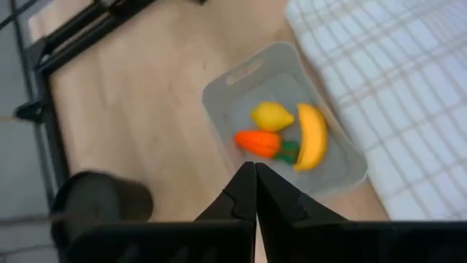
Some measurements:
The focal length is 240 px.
(1) Of two statements, 'the banana is left of the centre' and 'the banana is right of the centre', which is true, the first or the second?
Solution: The second.
(2) If one sentence says the banana is not left of centre and another says the banana is not right of centre, which sentence is wrong, the first or the second?
Solution: The second.
